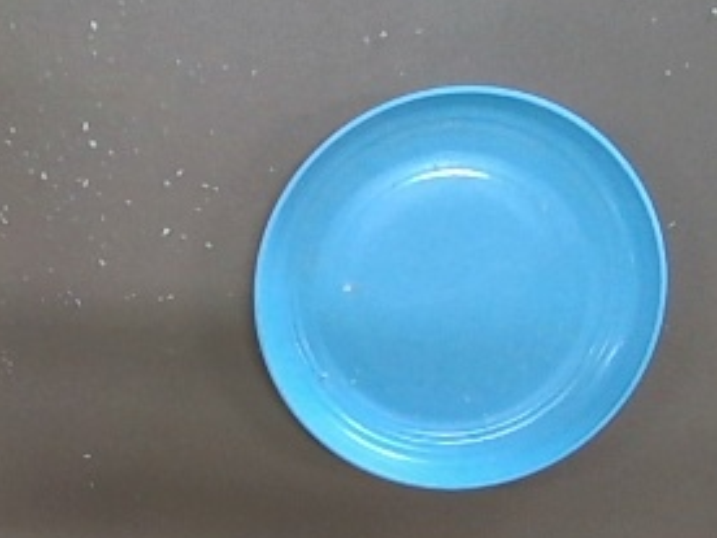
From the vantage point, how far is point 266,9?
1.633 feet

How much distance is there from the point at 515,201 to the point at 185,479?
222 mm

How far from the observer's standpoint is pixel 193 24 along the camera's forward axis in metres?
0.495

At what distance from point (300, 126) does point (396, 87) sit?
0.164ft

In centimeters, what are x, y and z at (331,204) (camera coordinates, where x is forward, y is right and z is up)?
(50.4, -1.5, 3.1)

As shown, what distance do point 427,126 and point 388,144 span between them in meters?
0.020

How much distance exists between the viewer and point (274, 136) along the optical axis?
1.663 feet

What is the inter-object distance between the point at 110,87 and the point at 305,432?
0.665 ft

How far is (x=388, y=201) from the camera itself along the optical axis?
509 mm

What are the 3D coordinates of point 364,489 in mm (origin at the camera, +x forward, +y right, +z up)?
(538, 3, -119)

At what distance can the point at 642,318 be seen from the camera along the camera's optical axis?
0.514 metres

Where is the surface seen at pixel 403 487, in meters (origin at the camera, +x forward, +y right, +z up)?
(0.539, 0.024, -0.117)

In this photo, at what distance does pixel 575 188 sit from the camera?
51.2 centimetres

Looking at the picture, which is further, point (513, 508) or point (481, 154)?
point (513, 508)

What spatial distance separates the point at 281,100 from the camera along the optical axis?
505mm

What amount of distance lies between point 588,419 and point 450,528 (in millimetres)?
95

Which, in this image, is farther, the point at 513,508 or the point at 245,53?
the point at 513,508

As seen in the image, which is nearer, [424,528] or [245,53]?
[245,53]

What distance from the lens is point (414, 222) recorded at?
1.678 ft

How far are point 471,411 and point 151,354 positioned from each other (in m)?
0.168

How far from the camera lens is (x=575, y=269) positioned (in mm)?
520
